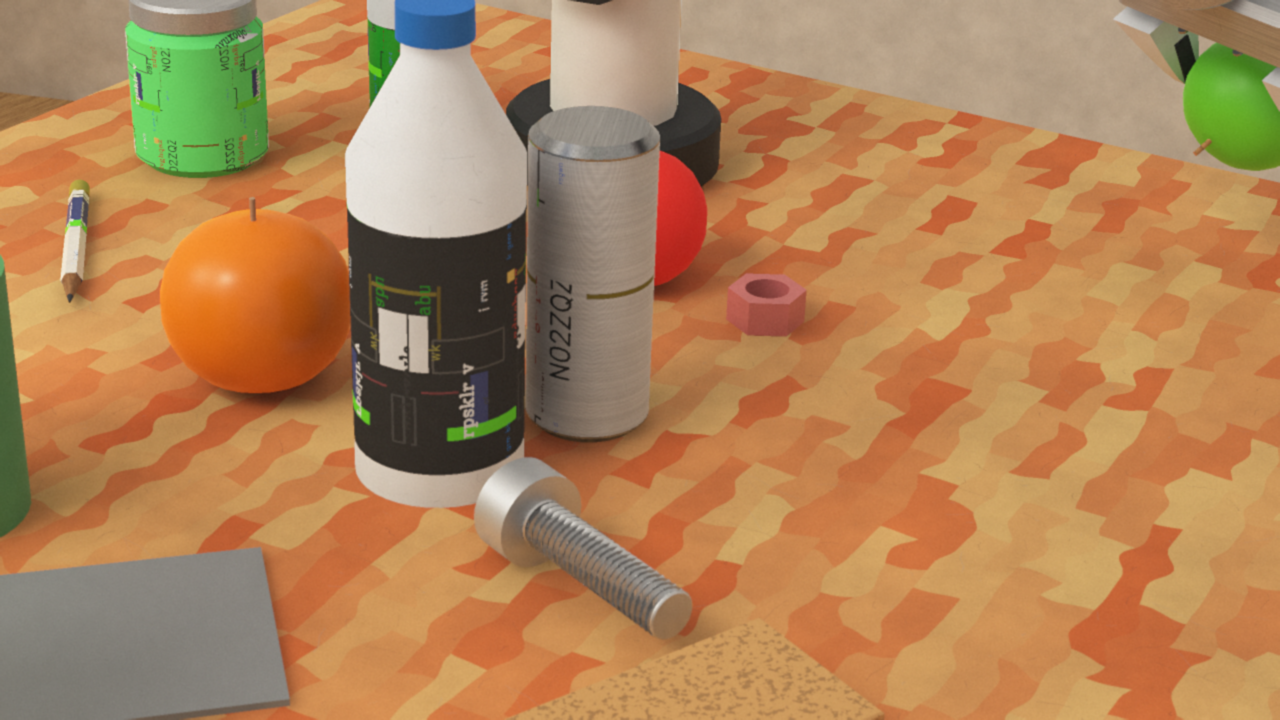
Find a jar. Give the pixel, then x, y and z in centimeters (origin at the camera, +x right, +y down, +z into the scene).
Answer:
(197, 85), at (-23.0, -14.3, 110.3)

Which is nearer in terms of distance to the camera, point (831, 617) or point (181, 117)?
point (831, 617)

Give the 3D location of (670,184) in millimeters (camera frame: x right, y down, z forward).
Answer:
(14, -83, 998)

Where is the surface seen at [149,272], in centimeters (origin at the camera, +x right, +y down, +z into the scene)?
(-23.8, -4.2, 102.8)

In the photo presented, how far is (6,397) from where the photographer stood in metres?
0.800

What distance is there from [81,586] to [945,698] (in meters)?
0.317

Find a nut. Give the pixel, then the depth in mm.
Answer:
(766, 305), 982 mm

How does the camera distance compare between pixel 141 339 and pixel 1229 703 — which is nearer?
pixel 1229 703

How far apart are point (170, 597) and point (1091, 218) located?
0.563 metres

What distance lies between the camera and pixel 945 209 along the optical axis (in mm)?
1130

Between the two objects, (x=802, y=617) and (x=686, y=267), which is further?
(x=686, y=267)

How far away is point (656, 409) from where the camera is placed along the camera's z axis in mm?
924

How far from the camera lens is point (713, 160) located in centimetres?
114.3

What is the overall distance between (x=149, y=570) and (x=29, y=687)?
79mm

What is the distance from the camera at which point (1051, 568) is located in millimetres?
822

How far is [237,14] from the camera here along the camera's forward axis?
110.2cm

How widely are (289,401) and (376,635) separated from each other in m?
0.182

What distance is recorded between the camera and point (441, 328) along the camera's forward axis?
809 mm

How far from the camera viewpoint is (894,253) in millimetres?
1078
